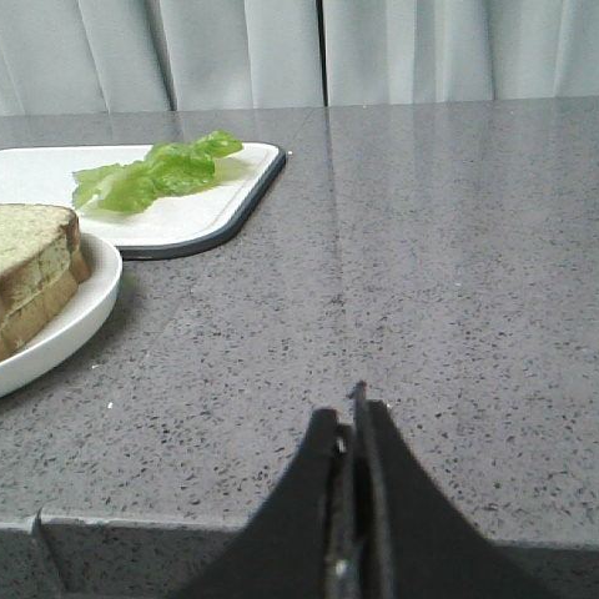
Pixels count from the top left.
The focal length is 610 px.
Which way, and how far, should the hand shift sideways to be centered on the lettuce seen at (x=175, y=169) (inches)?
left 5.2 in
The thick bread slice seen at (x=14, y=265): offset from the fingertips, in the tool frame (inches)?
left 6.2 in, then down 0.9 in, then forward 7.0 in
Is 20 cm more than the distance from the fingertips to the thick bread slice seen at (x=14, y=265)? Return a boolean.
false
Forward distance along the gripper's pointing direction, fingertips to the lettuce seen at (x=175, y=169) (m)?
0.379 m
